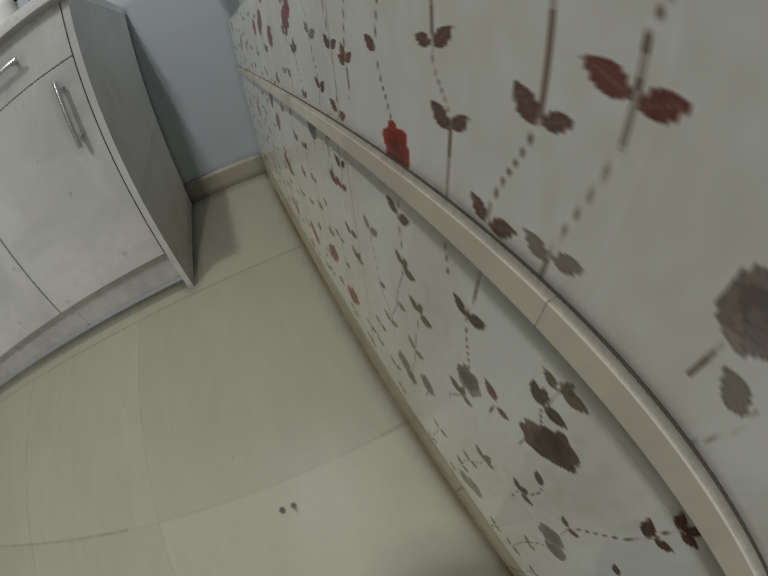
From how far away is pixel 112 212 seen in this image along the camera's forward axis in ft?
1.873

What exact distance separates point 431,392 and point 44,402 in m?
1.217

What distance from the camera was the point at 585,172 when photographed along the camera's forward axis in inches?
3.39

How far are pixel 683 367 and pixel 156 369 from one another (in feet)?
3.044

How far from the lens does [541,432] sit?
0.556 ft

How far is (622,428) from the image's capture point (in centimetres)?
10.4

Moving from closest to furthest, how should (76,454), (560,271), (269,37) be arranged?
1. (560,271)
2. (269,37)
3. (76,454)

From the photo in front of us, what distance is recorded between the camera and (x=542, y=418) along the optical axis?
164 mm

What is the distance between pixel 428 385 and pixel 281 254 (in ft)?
2.270

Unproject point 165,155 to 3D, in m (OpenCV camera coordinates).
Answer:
(-0.821, -0.498, 0.925)

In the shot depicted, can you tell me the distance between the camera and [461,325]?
21.9cm

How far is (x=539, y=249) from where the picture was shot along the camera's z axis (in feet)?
0.402

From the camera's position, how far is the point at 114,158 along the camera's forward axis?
49.9 cm

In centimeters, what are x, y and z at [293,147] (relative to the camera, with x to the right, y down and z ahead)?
(-16.2, -25.2, 51.6)

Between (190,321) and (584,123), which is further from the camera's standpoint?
(190,321)

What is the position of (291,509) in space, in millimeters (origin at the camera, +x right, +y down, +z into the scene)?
(-167, 400, 461)

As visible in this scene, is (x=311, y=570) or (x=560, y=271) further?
(x=311, y=570)

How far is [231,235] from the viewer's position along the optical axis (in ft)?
3.272

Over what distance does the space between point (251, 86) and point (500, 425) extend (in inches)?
40.23

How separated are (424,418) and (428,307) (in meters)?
0.257

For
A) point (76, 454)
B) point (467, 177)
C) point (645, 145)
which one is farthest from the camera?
point (76, 454)

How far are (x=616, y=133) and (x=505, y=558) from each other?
57.5 centimetres

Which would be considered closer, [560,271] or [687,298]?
[687,298]
